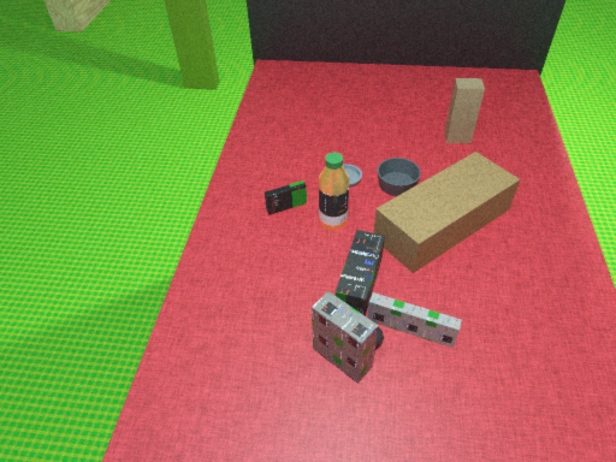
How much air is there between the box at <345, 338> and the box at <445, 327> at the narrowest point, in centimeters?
5.9 cm

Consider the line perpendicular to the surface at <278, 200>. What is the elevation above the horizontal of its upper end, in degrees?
1 deg

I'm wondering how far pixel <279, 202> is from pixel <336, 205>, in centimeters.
12.6 cm

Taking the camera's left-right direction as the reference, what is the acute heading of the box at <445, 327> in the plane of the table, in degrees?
22 deg

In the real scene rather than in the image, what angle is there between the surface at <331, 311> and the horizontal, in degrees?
1 deg

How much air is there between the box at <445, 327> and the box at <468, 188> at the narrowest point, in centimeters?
10.0 cm

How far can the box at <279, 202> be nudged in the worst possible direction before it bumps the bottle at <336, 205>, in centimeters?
4.2 cm

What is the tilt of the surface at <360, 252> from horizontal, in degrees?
0 deg

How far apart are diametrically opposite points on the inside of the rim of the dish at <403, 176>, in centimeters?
8.0 cm

